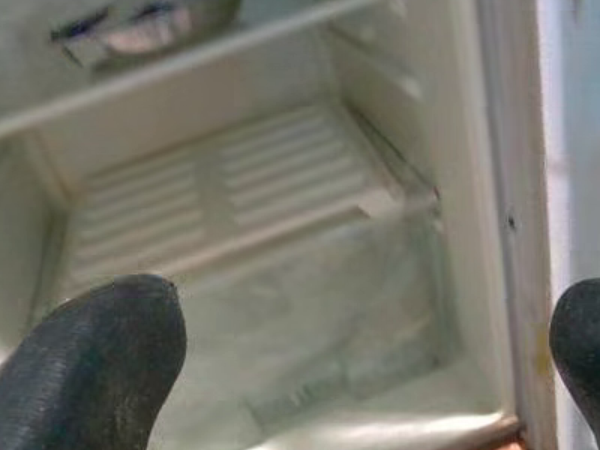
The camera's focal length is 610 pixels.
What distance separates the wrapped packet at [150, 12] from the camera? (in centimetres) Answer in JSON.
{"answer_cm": 45.8}
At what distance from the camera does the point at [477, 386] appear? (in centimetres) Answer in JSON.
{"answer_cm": 62.0}
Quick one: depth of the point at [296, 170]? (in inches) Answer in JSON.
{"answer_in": 23.4}
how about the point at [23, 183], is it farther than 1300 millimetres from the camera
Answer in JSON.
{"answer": false}
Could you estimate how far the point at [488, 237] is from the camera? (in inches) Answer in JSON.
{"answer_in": 18.4}
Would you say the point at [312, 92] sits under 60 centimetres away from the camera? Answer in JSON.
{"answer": false}
